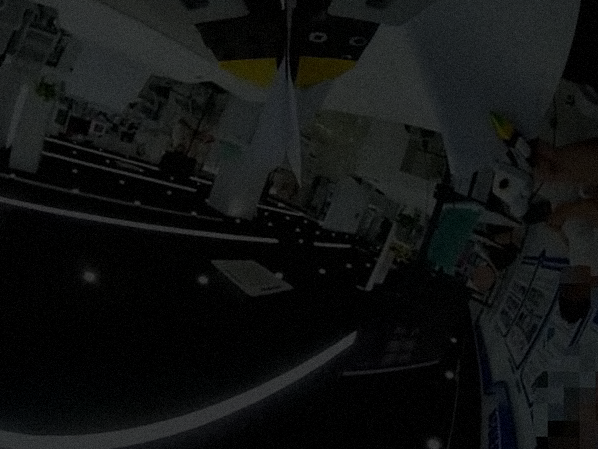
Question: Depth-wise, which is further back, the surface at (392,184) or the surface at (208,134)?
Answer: It would be the surface at (208,134).

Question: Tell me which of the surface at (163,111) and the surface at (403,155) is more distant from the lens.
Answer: Farther: the surface at (163,111)

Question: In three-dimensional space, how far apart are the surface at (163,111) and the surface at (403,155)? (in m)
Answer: Close to 4.11 metres.

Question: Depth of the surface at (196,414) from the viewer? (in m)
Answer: 1.21 metres or so.

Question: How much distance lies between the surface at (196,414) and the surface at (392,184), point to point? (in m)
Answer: Roughly 2.30 metres.

